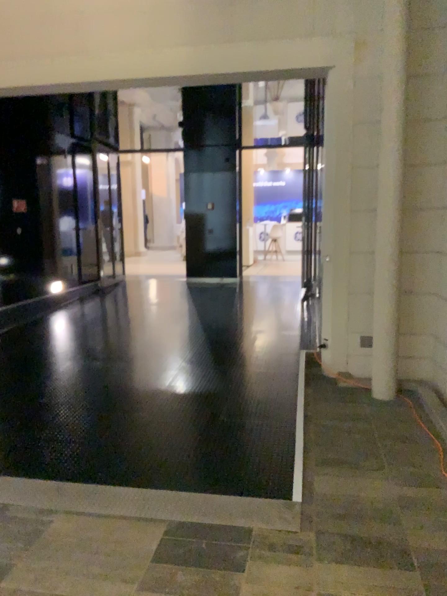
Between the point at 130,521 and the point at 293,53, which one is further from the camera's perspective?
the point at 293,53

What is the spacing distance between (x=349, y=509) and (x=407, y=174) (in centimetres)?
319

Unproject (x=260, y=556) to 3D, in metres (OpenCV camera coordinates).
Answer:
(0.18, 1.25, 2.37)

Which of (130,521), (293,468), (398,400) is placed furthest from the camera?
(398,400)

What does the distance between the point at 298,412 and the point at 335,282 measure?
4.90 ft

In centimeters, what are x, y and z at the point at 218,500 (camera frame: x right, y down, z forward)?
(-2, 116, 278)

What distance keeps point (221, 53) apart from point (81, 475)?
3899 millimetres

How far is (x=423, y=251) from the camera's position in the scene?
183 inches

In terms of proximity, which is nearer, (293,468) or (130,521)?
(130,521)

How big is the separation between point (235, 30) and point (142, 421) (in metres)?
3.70

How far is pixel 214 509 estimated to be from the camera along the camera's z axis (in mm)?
2711

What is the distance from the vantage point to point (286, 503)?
278 cm

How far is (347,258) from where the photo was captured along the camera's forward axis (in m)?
4.82

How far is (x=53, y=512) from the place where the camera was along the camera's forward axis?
2.72m

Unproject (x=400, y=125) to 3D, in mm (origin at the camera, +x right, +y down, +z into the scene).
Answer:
(1622, -1511, 4578)

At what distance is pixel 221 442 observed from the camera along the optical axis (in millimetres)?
3443

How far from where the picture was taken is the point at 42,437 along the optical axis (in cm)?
362

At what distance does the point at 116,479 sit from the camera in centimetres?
305

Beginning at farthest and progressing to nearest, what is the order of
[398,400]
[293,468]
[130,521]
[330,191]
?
[330,191] → [398,400] → [293,468] → [130,521]

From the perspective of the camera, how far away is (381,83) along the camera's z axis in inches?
162

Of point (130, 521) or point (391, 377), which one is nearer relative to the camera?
point (130, 521)

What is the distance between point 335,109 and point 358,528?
363cm

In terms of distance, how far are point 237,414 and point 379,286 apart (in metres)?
1.63
